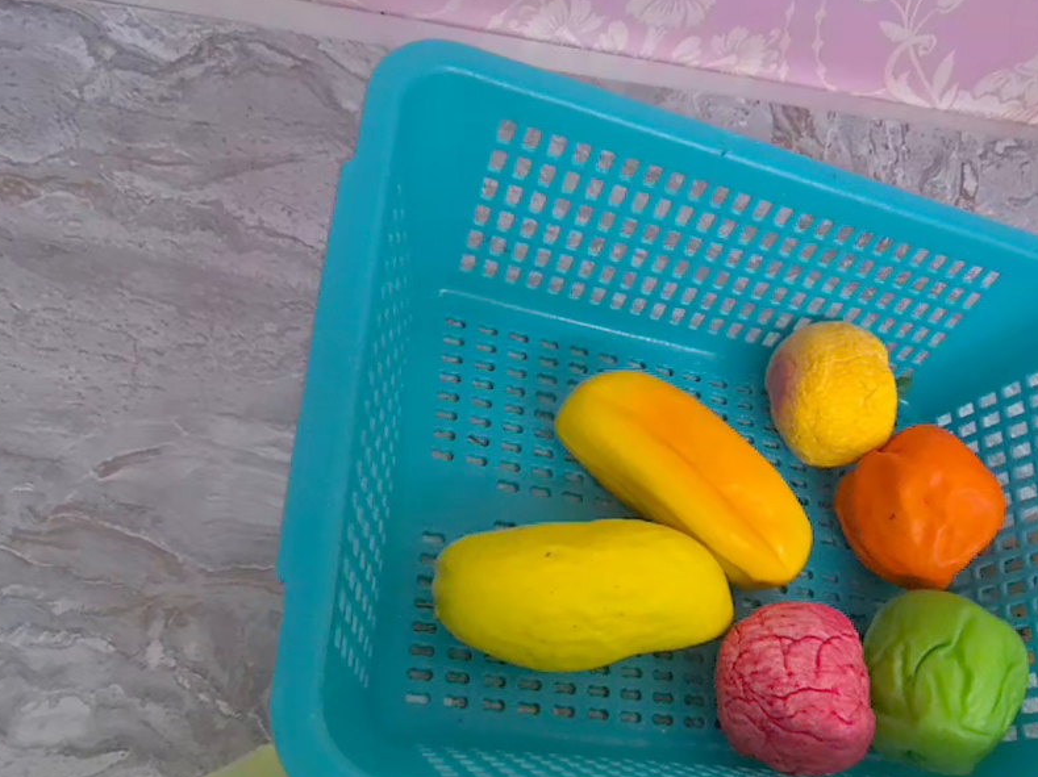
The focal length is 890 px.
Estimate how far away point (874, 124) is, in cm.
57.7
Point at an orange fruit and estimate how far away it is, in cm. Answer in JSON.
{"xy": [918, 505], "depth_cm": 40.3}
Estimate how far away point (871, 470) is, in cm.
42.0
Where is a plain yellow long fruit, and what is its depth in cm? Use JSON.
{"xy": [583, 597], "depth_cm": 34.2}
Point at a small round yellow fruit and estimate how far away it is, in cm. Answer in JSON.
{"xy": [833, 393], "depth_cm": 41.4}
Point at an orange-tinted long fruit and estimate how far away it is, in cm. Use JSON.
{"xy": [682, 472], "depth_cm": 38.1}
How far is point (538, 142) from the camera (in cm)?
36.0
